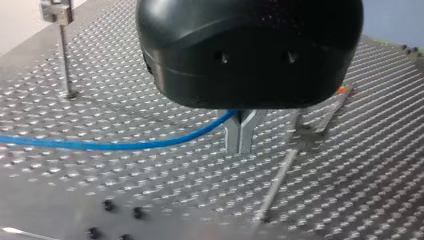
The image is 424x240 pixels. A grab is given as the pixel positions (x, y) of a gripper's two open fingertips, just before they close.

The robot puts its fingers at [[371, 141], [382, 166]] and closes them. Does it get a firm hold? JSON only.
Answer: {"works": false, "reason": "misses"}

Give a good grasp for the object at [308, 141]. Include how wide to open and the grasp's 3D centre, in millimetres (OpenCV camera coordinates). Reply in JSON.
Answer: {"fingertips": [[285, 120], [350, 118]], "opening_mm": 63, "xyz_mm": [86, -6, 251]}

